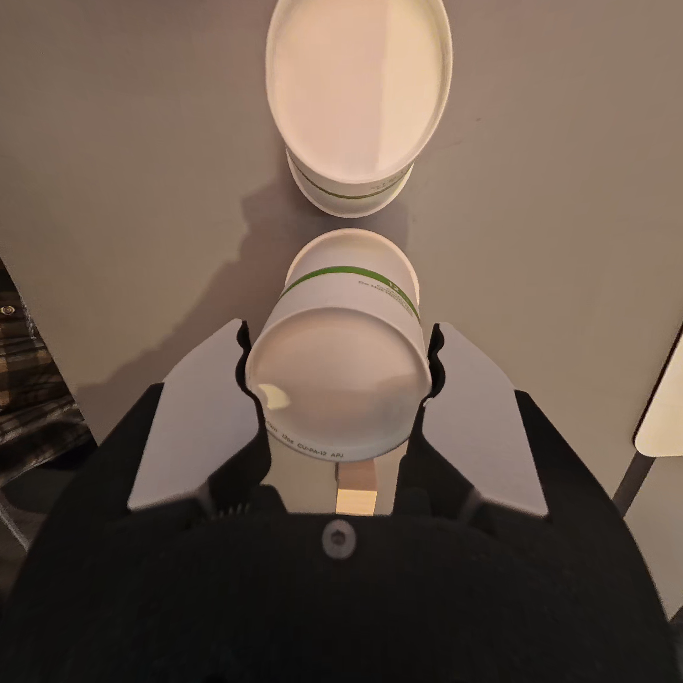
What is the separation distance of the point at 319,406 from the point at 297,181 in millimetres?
172

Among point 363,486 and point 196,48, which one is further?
point 363,486

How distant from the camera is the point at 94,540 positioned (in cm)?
5.2

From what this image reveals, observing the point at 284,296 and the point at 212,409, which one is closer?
the point at 212,409

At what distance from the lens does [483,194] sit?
0.207m

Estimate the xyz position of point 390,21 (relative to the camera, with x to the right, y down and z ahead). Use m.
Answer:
(0.016, -0.103, 0.092)

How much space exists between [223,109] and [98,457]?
0.218 metres

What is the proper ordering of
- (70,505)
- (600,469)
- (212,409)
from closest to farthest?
(70,505)
(212,409)
(600,469)

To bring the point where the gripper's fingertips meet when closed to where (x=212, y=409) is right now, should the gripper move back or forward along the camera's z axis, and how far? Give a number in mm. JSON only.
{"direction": "back", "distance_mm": 65}

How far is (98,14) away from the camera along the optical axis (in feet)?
0.556

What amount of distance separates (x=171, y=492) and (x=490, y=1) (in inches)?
11.04

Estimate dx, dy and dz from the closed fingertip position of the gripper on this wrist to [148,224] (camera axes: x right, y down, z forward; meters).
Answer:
(-0.147, -0.079, 0.074)

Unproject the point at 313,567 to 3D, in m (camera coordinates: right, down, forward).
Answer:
(-0.004, 0.036, 0.046)

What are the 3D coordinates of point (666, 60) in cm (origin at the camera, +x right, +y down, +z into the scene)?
(20.0, -17.3, 17.6)

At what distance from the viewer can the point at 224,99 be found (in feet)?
0.610

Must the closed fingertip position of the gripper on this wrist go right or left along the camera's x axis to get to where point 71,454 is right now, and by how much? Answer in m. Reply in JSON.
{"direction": "left", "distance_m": 0.388}

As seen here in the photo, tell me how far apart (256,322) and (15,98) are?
207 mm

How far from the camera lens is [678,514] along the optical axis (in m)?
0.345

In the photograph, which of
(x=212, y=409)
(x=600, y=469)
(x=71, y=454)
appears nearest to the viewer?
(x=212, y=409)

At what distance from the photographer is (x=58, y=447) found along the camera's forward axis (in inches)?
14.97

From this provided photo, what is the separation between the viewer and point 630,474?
31.9 cm

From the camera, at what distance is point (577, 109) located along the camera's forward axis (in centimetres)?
18.6

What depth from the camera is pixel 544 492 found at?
2.39 inches

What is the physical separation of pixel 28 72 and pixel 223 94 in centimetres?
12.1

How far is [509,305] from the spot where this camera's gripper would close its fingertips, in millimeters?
173

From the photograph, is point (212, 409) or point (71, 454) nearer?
point (212, 409)

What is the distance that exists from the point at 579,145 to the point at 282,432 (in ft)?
0.864
